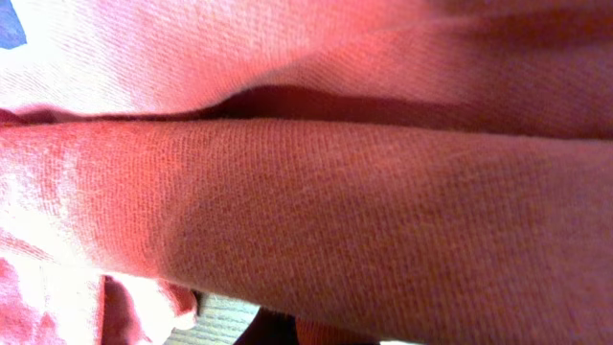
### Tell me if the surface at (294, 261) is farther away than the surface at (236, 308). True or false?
False.

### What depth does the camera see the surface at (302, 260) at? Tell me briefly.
Depth: 0.066 meters.

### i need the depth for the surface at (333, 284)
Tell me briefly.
Close to 0.063 meters.

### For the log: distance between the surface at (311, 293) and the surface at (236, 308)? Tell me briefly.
Straight line: 0.073 meters.

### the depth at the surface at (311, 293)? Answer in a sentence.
The surface at (311, 293) sits about 0.064 meters away.

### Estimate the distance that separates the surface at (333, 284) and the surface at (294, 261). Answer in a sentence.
They're about 0.009 meters apart.

